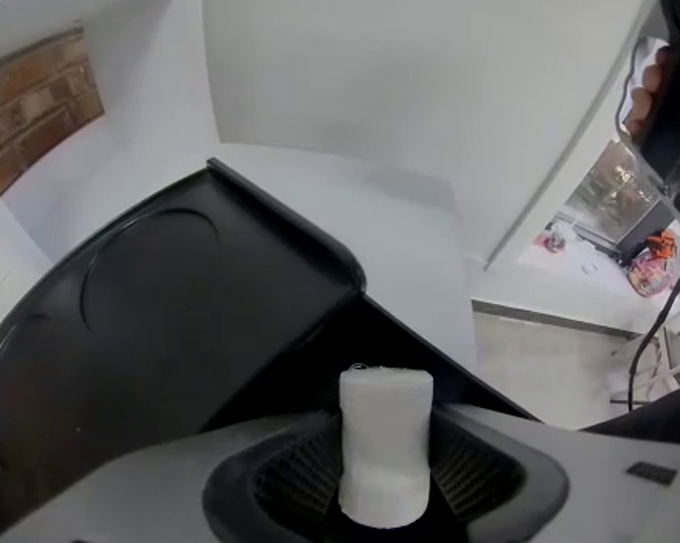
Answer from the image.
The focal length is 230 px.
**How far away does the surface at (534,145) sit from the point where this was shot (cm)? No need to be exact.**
39 cm

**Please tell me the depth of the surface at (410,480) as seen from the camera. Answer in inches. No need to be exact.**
3 in

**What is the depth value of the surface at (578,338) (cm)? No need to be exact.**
68 cm

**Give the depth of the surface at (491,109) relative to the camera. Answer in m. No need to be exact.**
0.39 m

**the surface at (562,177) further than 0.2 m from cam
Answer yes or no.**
Yes

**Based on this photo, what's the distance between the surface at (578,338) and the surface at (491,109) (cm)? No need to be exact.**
102 cm

